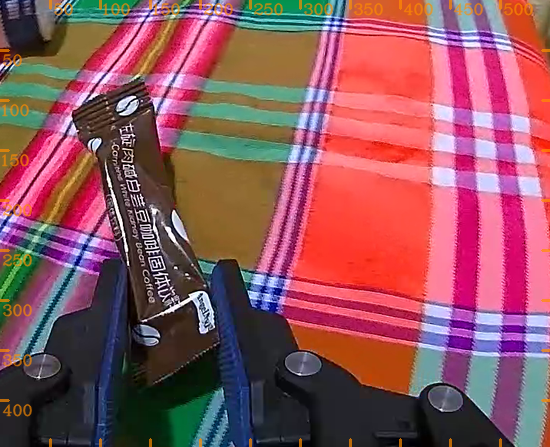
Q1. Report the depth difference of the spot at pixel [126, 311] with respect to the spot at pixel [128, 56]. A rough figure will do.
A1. -10 centimetres

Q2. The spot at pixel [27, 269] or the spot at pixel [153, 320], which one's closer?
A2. The spot at pixel [153, 320]

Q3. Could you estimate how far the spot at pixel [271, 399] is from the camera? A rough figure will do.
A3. 8 centimetres

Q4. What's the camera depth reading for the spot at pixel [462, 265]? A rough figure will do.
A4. 14 centimetres

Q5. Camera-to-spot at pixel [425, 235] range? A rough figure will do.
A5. 15 centimetres

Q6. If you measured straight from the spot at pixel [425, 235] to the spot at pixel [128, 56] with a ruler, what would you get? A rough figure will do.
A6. 15 centimetres

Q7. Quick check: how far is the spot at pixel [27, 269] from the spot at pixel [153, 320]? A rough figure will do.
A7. 6 centimetres

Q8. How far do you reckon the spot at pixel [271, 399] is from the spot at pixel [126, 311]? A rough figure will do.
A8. 4 centimetres

